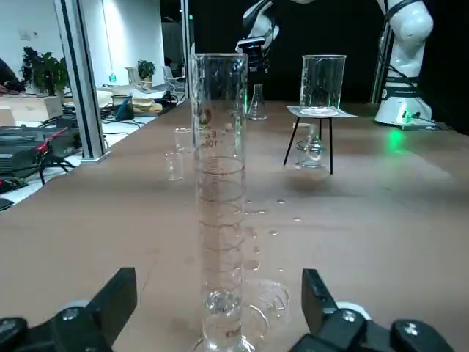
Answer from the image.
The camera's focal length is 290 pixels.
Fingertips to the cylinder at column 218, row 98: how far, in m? Looks like 0.093 m.
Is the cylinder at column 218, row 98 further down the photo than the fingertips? No.
